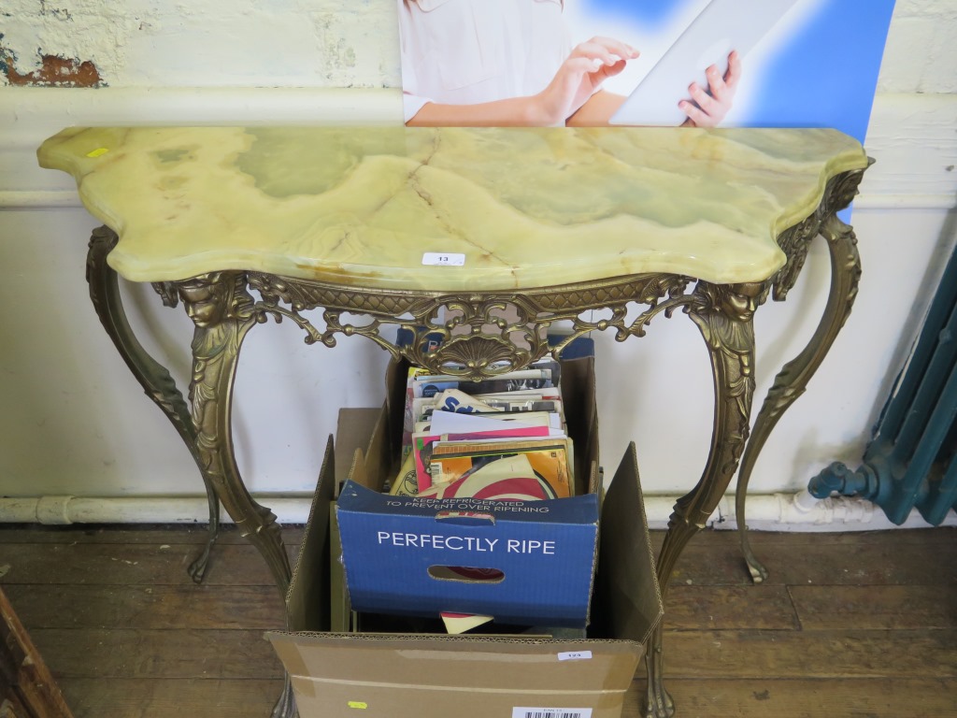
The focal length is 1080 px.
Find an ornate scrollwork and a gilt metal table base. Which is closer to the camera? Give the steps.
Ornate scrollwork: at (471, 319), depth: about 108.8 cm
Gilt metal table base: at (821, 336), depth: about 136.9 cm
Depths: 108.8 < 136.9
Closer: ornate scrollwork
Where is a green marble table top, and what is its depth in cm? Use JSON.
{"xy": [450, 201], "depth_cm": 112.9}
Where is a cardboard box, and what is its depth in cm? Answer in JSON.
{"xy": [478, 537], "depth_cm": 114.7}
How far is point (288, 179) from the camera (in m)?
1.171
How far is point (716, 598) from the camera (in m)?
1.597
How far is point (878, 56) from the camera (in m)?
1.276
